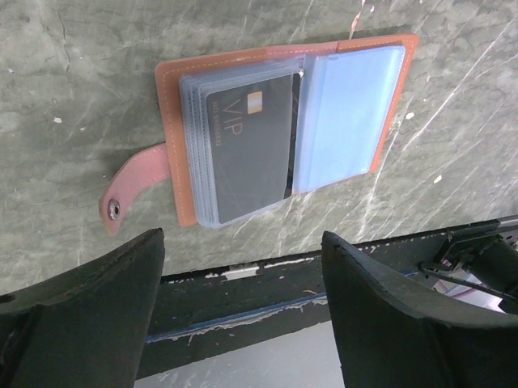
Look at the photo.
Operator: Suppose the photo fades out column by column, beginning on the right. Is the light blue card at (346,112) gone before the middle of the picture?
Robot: Yes.
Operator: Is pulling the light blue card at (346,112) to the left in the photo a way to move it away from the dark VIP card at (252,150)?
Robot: No.
